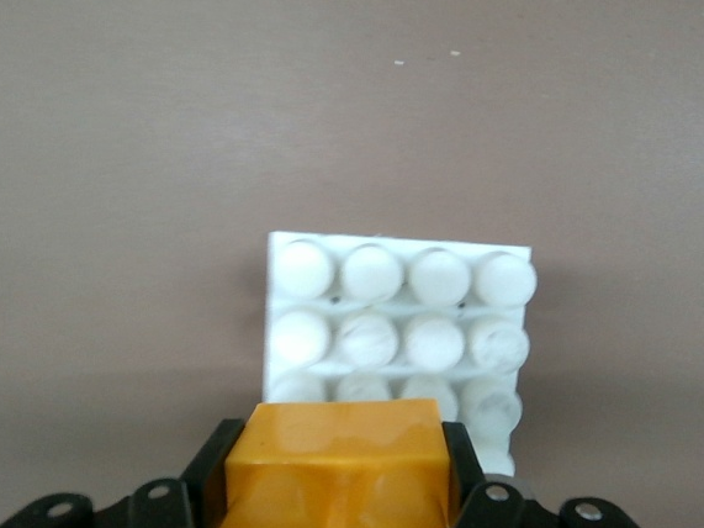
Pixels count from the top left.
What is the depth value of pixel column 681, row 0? Roughly 0.215m
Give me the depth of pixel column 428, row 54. Roughly 0.214m
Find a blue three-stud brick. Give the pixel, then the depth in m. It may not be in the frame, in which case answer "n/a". n/a
